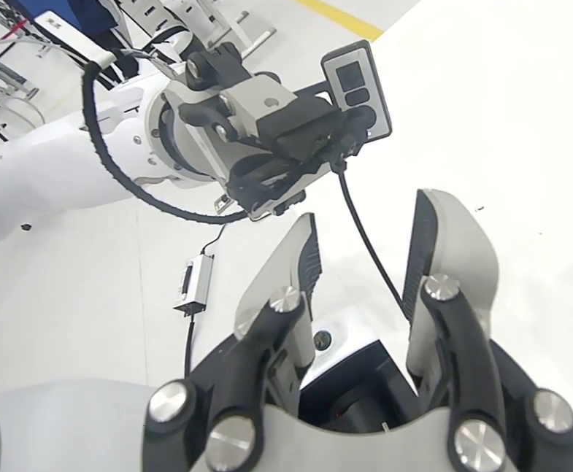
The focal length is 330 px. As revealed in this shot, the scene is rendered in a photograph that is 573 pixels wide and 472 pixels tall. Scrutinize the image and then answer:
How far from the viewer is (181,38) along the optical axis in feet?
9.200

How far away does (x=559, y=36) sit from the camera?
405mm

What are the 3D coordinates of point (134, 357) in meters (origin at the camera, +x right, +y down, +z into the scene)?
(-0.692, 0.580, 1.822)

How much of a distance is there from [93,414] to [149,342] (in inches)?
62.63

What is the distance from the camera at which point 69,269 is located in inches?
106.39

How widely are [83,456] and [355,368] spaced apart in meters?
0.570

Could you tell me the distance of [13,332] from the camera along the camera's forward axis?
9.077ft

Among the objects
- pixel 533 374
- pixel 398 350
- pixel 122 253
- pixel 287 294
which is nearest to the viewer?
pixel 287 294

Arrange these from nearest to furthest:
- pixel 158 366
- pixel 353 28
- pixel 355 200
pixel 355 200 < pixel 158 366 < pixel 353 28

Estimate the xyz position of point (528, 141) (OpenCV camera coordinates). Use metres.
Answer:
(0.332, -0.129, 0.376)

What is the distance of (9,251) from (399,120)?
3993 mm

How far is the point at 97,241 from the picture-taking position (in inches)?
104.45

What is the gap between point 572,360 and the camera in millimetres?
272

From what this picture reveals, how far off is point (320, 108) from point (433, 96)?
0.496 meters

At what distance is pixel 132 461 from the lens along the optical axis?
308 mm

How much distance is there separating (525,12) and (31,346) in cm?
302.2

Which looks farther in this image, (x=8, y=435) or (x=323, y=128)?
(x=8, y=435)

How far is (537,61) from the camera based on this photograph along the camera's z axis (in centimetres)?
41.1

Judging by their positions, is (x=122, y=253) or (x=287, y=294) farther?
(x=122, y=253)

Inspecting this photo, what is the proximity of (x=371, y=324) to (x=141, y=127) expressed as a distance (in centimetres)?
32.9

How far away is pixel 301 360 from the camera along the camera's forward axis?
9.1 centimetres

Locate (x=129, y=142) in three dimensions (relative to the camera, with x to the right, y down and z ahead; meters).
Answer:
(-0.121, -0.077, 0.292)
